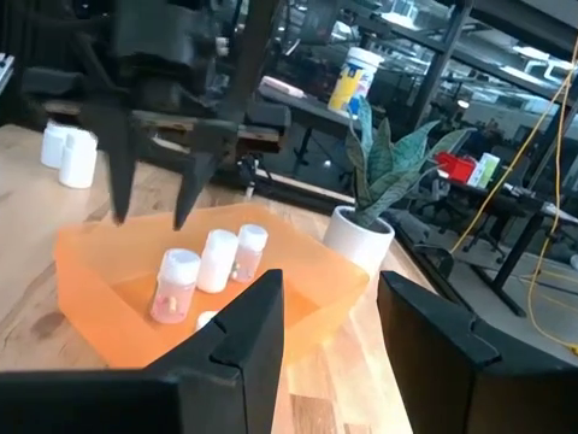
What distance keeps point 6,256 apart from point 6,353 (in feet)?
0.413

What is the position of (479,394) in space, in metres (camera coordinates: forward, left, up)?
(0.057, -0.028, -0.026)

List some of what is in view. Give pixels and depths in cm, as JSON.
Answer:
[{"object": "green plant", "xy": [371, 206], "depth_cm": 55.0}, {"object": "orange basket", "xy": [113, 315], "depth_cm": 27.5}]

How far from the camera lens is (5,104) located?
0.649m

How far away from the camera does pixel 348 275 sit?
43.2cm

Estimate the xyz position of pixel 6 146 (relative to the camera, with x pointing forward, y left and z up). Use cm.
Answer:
(58.3, 41.8, 10.4)

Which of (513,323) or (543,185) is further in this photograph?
(543,185)

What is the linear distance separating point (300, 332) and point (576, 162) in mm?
4409

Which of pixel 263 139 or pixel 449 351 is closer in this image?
pixel 449 351

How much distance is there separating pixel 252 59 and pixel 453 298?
0.489 meters

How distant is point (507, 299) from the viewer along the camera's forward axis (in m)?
2.937

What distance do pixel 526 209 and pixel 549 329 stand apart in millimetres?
887

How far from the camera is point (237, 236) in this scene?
44.0 centimetres

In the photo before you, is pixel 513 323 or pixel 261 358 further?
pixel 513 323

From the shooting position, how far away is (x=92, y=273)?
28.5 centimetres

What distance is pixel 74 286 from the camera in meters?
0.303

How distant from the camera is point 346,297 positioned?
1.246 feet

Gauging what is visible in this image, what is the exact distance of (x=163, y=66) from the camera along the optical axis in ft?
0.783
